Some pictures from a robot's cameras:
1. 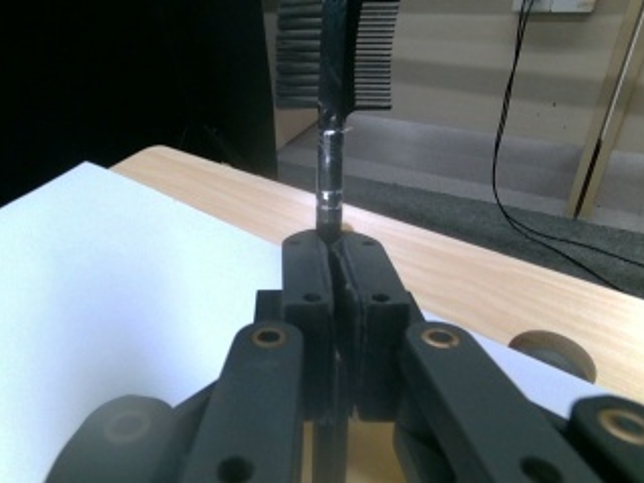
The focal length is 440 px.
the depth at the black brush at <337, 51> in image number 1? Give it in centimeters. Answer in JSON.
{"value_cm": 9.0}
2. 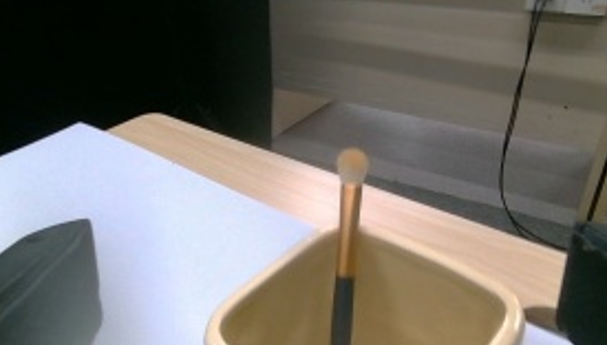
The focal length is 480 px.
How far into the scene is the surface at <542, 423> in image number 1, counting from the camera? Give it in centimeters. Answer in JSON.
{"value_cm": 5.4}
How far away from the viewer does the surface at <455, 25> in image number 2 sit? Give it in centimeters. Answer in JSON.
{"value_cm": 133.5}
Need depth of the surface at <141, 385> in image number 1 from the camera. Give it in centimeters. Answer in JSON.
{"value_cm": 27.4}
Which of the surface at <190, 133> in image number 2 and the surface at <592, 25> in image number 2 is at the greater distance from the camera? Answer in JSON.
{"value": "surface at <592, 25> in image number 2"}
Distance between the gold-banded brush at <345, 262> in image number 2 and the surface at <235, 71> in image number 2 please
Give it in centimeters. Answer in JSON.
{"value_cm": 128.0}
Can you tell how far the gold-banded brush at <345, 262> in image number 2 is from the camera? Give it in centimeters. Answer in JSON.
{"value_cm": 18.0}
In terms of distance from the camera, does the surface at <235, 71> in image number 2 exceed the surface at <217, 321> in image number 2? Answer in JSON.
{"value": true}
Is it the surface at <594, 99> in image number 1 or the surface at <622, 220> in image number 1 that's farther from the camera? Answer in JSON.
{"value": "surface at <622, 220> in image number 1"}
